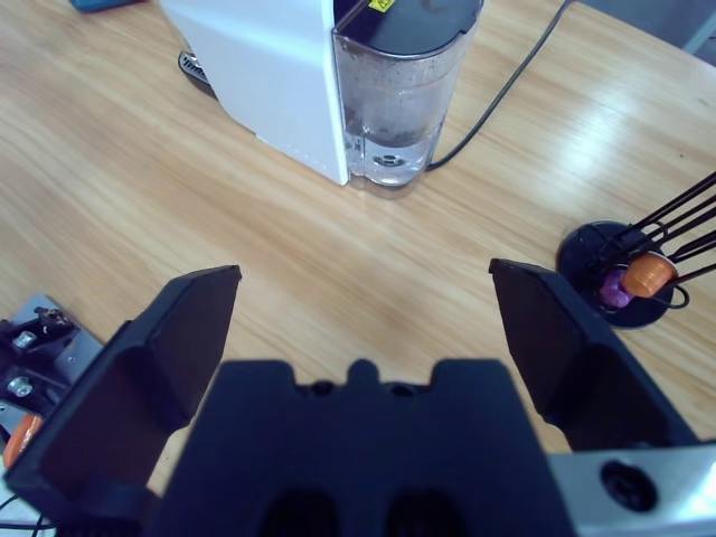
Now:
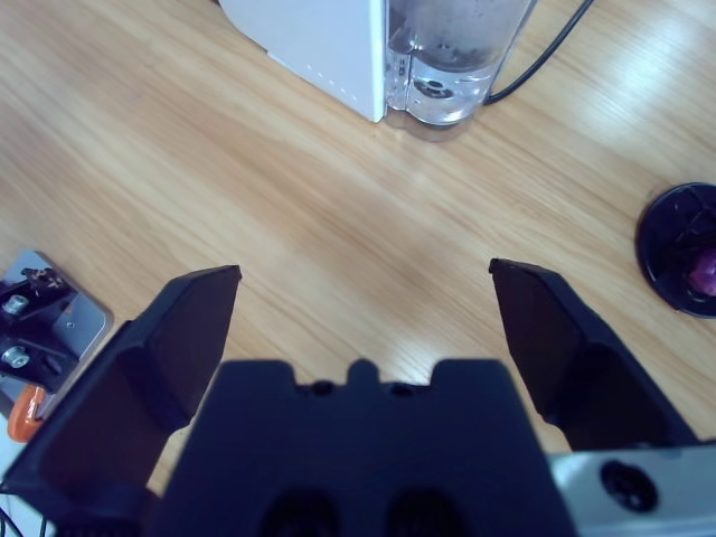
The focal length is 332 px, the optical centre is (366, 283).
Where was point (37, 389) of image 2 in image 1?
[34, 419]
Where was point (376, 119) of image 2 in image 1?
[342, 182]
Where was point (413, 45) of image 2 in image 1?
[364, 129]
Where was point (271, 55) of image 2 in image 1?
[258, 137]
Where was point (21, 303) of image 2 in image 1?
[30, 338]
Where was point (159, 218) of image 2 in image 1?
[159, 265]
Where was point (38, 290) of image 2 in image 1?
[47, 326]
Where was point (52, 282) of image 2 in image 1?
[59, 320]
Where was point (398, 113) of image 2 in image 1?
[360, 178]
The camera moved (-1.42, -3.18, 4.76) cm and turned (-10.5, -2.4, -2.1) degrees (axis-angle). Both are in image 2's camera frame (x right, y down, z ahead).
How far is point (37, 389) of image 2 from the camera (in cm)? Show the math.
In image 1: (34, 419)
Lens distortion: too large to triangulate
Estimated depth ≈ 26.6 cm
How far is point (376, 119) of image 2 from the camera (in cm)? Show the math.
In image 1: (342, 182)
Lens distortion: small
Without the rotation = (342, 182) rotated by (10.5, 2.4, 2.1) degrees = (360, 110)
Parallax in x = 360 - 376 = -16 px
Pixels from centre = 360 - 366 = -6 px
Depth = (focal length × move right - pixels from centre × move ahead) / parallax = (332 × (-1.42) - (-6) × 4.76) / (-16) = (-471.44 - (-28.56)) / (-16) = -442.88 / (-16) = 27.7 cm
